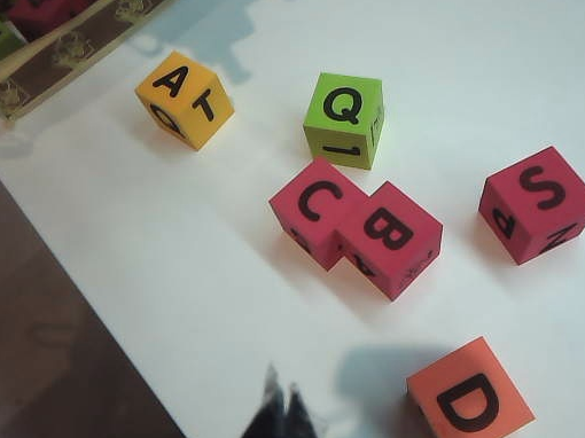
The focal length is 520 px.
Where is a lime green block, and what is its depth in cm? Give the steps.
Position in the image: (343, 123)
Opposite edges: (308, 113), (381, 125)
Size in the image = √((381 − 308)² + (125 − 113)²) = 74 px
Physical size ≈ 6.0 cm
Depth = focal length × physical size ÷ size in the image = 520 × 6.0 ÷ 74 = 42.2 cm
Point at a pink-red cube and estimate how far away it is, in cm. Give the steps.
Position in the image: (537, 204)
Opposite edges: (494, 233), (577, 175)
Size in the image = √((577 − 494)² + (233 − 175)²) = 101 px
Physical size ≈ 6.8 cm
Depth = focal length × physical size ÷ size in the image = 520 × 6.8 ÷ 101 = 35.0 cm
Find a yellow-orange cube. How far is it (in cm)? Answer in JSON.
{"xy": [182, 94], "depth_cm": 42.0}
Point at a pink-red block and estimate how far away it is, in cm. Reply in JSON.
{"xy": [310, 206], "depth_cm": 35.9}
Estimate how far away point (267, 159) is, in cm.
44.2
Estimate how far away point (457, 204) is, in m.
0.399
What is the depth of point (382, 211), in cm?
35.0
